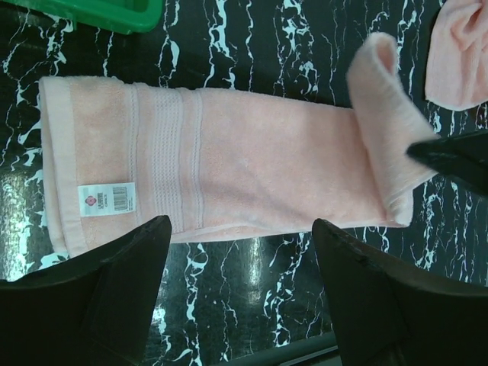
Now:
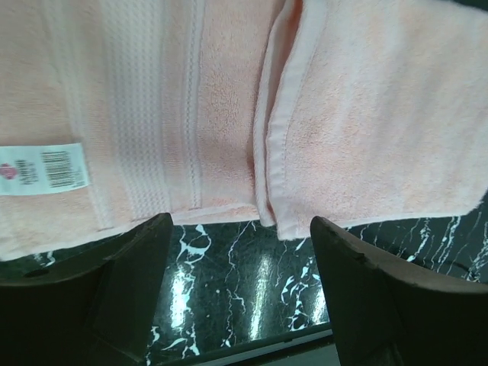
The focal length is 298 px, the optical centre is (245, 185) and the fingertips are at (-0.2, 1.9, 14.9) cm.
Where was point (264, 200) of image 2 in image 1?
[244, 218]
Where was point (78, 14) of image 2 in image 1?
[143, 114]
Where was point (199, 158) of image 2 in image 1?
[202, 192]
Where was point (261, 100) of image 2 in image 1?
[236, 156]
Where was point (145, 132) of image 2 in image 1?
[169, 177]
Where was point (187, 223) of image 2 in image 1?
[193, 240]
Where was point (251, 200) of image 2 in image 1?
[235, 221]
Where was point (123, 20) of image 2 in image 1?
[164, 116]
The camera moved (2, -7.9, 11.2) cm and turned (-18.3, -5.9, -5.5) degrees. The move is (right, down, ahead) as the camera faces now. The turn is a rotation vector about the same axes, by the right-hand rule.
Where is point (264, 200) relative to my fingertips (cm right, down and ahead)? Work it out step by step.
In image 1: (244, 218)
Lens distortion: small
With the camera's turn undone = (244, 218) rotated by (18.3, 5.9, 5.5) degrees = (277, 123)
Disparity in y = 123 − 200 = -77 px
Pixels from centre = 123 − 185 = -62 px
Depth = (focal length × move down − pixels from centre × move ahead) ÷ disparity = (298 × (-7.9) − (-62) × 11.2) ÷ (-77) = (-2354.2 − (-694.4)) ÷ (-77) = -1659.8 ÷ (-77) = 21.6 cm
Right of the camera = (x − centre x) × depth ÷ focal length = (264 − 245) × 21.6 ÷ 298 = 1.4 cm
Down from the camera = (y − centre y) × depth ÷ focal length = (200 − 185) × 21.6 ÷ 298 = 1.1 cm
Offset = (right, down, depth) − fingertips = (1.4, 1.1, 21.6) − (-0.2, 1.9, 14.9) = (1.6, -0.8, 6.7) cm
Between the fingers? no
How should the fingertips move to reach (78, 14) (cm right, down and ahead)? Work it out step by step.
In image 1: (143, 114)
Lens distortion: small
With the camera's turn undone = (143, 114) rotated by (18.3, 5.9, 5.5) degrees = (177, -4)
Disparity in x = 177 − 78 = 99 px
Pixels from centre = 177 − 245 = -68 px
Depth = (focal length × move right − pixels from centre × move ahead) ÷ disparity = (298 × 2 − (-68) × 11.2) ÷ 99 = (596 − (-761.6)) ÷ 99 = 1357.6 ÷ 99 = 13.7 cm
Right of the camera ≈ -7.8 cm
Down from the camera ≈ -8.0 cm
Offset = (right, down, depth) − fingertips = (-7.8, -8.0, 13.7) − (-0.2, 1.9, 14.9) = (-7.6, -9.9, -1.2) cm
Between the fingers? no
